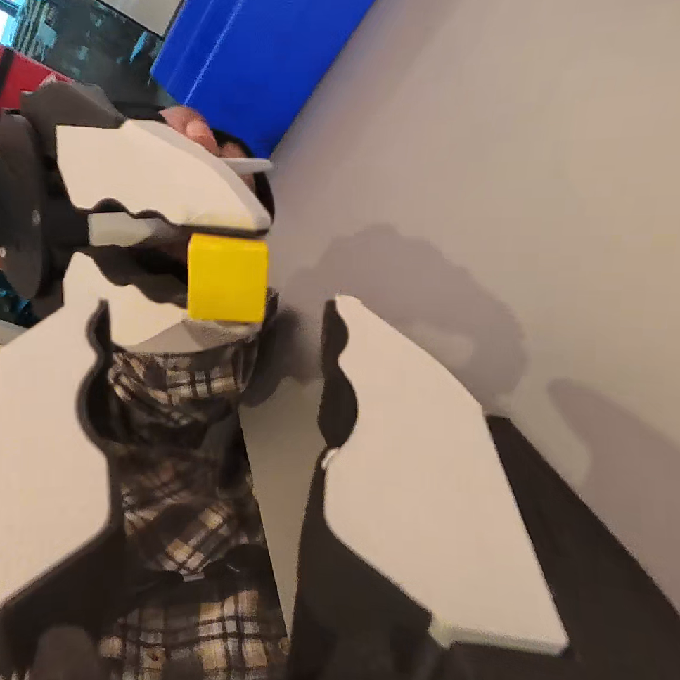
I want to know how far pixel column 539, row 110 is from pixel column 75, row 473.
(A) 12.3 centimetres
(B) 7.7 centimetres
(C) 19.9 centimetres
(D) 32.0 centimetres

(D)

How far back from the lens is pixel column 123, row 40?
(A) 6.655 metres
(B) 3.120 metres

(B)

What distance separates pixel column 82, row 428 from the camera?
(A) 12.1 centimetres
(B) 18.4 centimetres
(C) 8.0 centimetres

(C)

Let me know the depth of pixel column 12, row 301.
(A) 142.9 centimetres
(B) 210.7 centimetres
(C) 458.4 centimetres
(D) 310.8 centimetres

(D)

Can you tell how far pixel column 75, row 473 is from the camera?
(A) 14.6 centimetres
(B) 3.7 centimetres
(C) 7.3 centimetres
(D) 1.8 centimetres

(C)

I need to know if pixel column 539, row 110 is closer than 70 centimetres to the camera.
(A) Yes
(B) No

(A)

